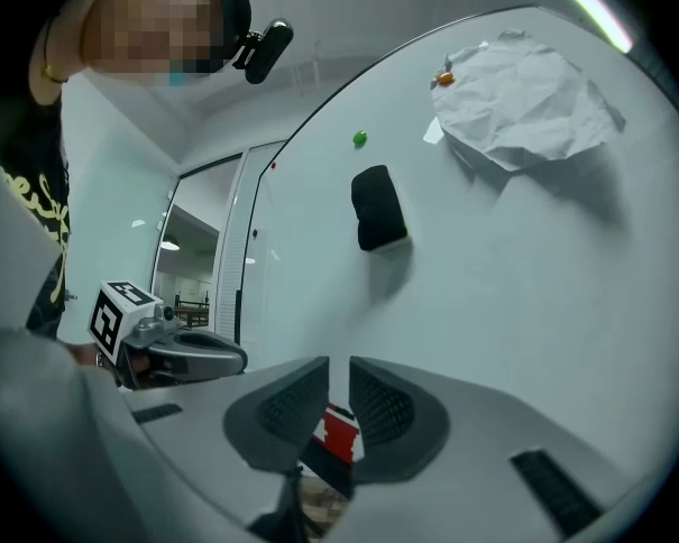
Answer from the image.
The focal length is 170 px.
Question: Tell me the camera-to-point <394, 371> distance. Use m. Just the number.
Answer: 0.079

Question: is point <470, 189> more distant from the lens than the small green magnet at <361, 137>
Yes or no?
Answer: no

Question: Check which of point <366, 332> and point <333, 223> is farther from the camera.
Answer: point <333, 223>

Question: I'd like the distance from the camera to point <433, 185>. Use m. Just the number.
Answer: 0.167

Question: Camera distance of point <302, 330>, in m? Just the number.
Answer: 0.292

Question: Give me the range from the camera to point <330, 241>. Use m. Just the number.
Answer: 0.275

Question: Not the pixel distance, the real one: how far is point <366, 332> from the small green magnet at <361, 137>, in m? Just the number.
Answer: 0.315

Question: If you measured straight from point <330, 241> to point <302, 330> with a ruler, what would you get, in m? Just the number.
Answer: 0.165

